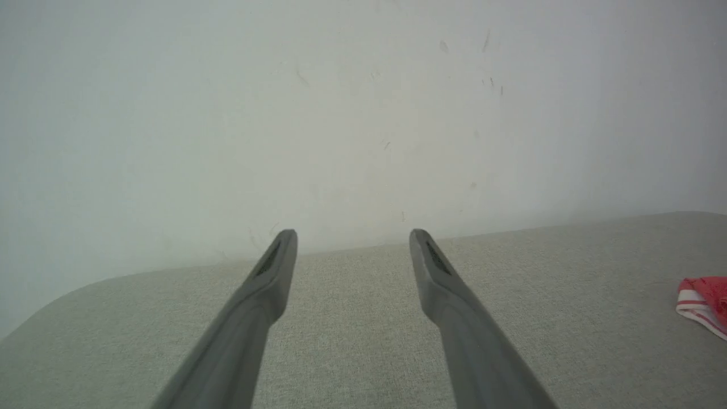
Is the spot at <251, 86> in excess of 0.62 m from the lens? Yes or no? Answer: no
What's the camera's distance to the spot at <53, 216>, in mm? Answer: Maybe 387 mm.
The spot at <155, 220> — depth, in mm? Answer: Close to 414 mm.
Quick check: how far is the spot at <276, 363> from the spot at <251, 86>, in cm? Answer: They're about 32.5 cm apart.
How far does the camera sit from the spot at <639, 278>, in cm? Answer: Roughly 26.4 cm from the viewpoint.
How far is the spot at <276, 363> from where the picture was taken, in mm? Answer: About 228 mm from the camera.
